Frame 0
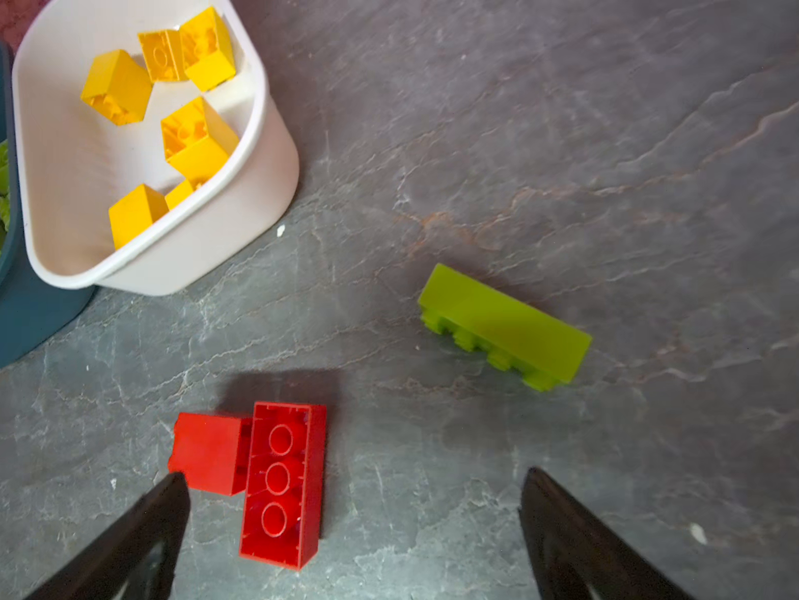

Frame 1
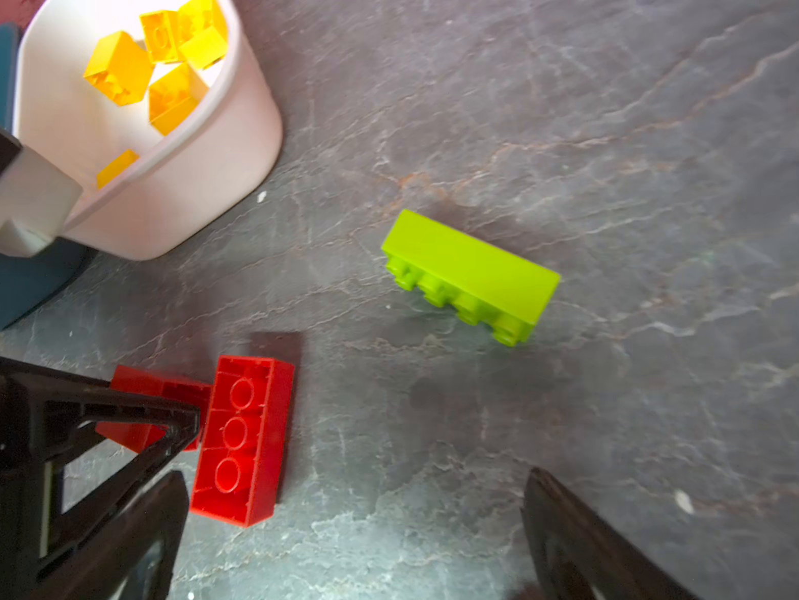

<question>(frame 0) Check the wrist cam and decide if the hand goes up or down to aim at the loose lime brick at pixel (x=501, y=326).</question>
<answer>up</answer>
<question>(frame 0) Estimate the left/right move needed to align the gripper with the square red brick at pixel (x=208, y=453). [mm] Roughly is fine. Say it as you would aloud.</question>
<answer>left by sixty-eight millimetres</answer>
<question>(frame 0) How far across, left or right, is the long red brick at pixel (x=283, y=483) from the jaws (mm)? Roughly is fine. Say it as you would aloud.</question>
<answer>left by thirty millimetres</answer>
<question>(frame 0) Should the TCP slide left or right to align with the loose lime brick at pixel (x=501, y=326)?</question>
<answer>right</answer>
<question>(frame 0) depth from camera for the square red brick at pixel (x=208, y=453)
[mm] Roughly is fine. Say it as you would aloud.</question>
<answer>one hundred sixty-nine millimetres</answer>
